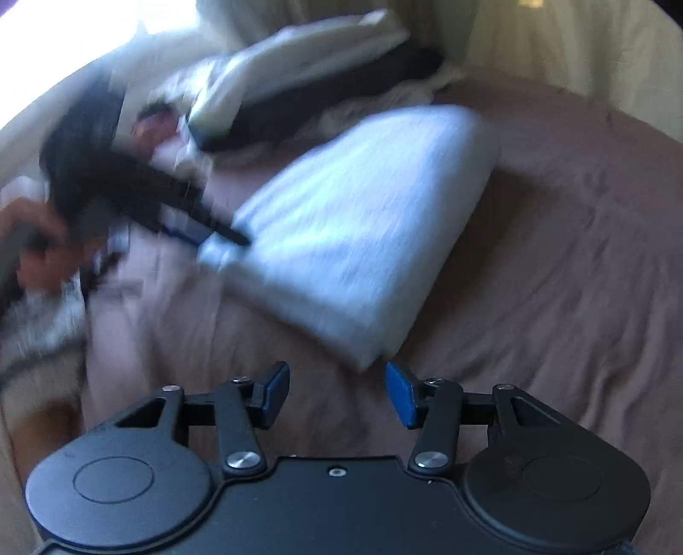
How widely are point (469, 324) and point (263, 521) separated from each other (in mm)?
164

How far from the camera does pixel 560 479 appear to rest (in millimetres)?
42

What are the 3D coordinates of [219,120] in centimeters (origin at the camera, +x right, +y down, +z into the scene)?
(-14.6, -22.2, 33.3)

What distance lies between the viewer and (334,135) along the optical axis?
0.376 m

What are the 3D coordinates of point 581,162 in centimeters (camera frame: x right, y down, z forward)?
(27.0, -14.8, 24.4)

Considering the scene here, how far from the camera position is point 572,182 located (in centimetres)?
22.8

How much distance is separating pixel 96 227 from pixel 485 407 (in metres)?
0.245

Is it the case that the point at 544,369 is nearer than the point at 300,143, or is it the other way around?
the point at 544,369

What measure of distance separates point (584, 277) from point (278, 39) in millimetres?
468

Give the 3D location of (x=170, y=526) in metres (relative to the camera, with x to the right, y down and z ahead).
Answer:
(-0.026, 0.037, 0.035)

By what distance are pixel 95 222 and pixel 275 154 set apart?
25.9cm

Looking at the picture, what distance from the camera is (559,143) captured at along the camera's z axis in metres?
0.274

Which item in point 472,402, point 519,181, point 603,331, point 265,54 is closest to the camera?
point 472,402

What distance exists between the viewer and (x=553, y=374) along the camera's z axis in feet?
0.465

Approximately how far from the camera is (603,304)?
155mm

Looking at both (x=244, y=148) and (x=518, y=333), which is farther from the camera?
(x=244, y=148)

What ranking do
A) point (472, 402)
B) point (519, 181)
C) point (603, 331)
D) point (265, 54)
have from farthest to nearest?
point (265, 54) → point (519, 181) → point (603, 331) → point (472, 402)

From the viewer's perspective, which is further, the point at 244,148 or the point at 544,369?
the point at 244,148

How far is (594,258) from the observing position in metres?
0.177

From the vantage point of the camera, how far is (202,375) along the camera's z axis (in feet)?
0.632

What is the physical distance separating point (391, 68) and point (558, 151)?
303mm

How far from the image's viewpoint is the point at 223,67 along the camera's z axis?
338 millimetres

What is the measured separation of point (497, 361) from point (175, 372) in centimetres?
20.7
